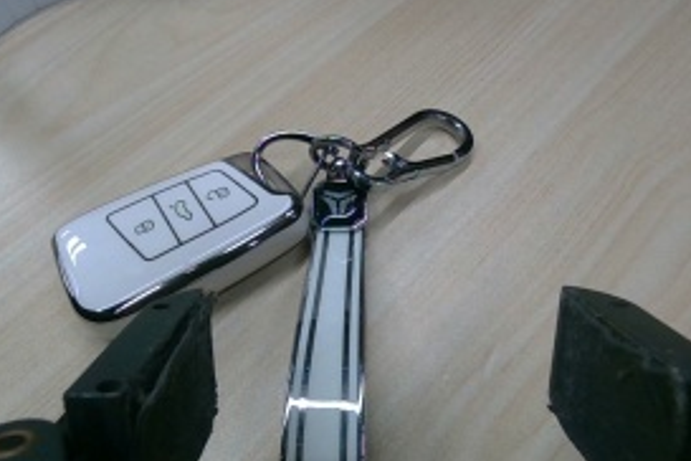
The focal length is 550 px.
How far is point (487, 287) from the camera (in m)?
0.149
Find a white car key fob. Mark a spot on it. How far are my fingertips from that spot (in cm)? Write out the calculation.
Where the fingertips would meet: pixel (388, 320), depth ≈ 11.4 cm
White car key fob: pixel (201, 226), depth ≈ 14.4 cm
Ahead = object depth - fingertip depth = 14.4 - 11.4 = 3.0 cm
Right of the fingertips ≈ -4.6 cm
Down from the fingertips ≈ -2.3 cm
Total distance = √(ahead² + right² + down²) = √(3.0² + (-4.6)² + (-2.3)²) = 6.0 cm
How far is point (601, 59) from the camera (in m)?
0.190
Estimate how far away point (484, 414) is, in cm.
13.2
